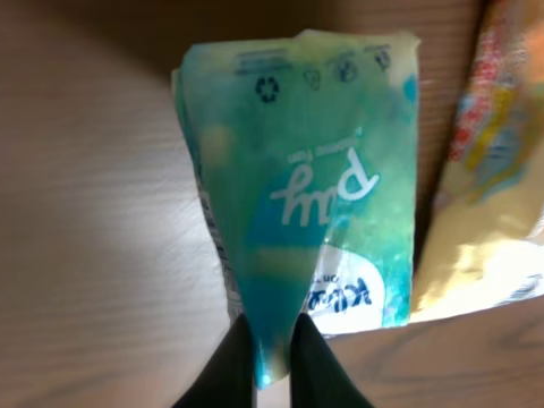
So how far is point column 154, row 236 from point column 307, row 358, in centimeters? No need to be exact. 10 cm
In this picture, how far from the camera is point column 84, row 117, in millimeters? 121 mm
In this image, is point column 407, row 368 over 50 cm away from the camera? no
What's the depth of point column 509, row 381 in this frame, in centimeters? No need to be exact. 27 cm
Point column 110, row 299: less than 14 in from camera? yes
